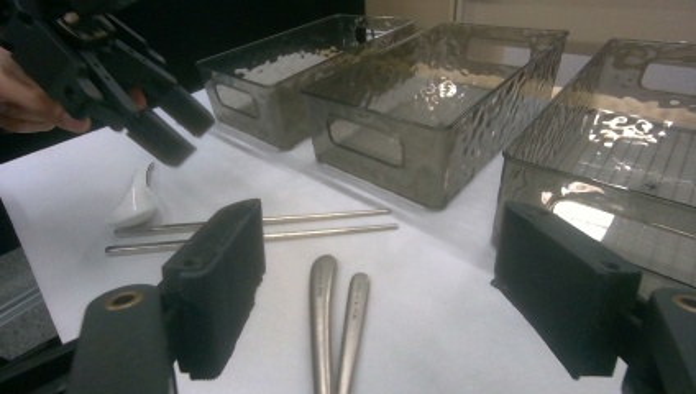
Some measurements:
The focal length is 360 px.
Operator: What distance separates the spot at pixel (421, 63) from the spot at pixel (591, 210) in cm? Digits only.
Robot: 31.4
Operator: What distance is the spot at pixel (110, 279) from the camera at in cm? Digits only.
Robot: 27.2
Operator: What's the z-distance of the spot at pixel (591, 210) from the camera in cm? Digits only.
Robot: 20.9
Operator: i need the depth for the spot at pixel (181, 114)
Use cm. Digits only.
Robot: 29.9
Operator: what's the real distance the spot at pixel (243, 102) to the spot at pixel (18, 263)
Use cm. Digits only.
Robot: 148.6
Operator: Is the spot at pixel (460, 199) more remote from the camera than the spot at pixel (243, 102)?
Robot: no
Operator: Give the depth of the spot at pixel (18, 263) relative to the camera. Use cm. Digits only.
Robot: 132.2
